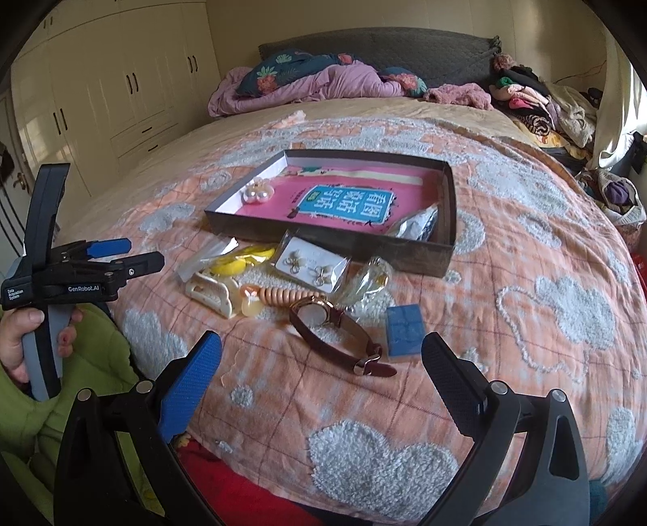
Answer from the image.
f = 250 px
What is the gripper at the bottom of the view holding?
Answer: Nothing, its jaws are empty.
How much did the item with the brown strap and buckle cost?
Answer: The photo can't show what it cost.
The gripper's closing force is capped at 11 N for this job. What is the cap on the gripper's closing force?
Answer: The closing force is capped at 11 N.
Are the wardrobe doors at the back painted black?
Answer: No, they are cream.
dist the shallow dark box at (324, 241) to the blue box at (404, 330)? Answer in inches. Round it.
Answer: 5 in
